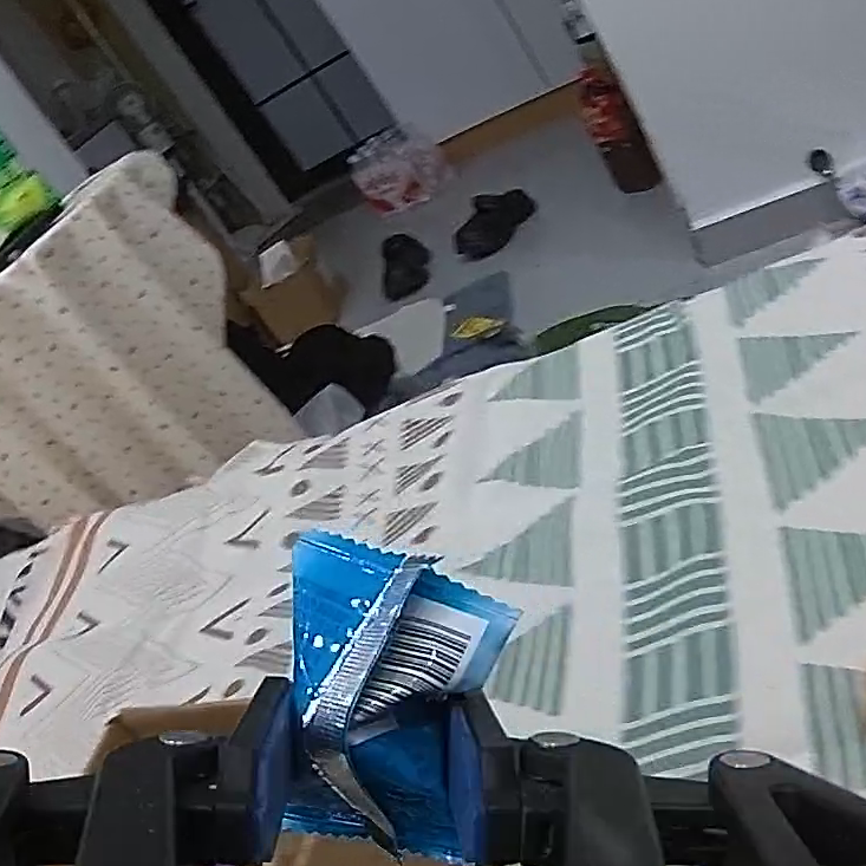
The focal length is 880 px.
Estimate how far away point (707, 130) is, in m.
1.328
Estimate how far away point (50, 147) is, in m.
1.765
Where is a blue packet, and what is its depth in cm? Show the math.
Location: (391, 639)
Edge pixels: (341, 834), (412, 557)
Size in pixels = √((412 − 341)² + (834 − 557)²) = 286 px
Real size ≈ 4.5 cm
Distance from the camera = focal length × real size / size in pixels = 880 × 4.5 / 286 = 13.8 cm
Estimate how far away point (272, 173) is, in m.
3.382
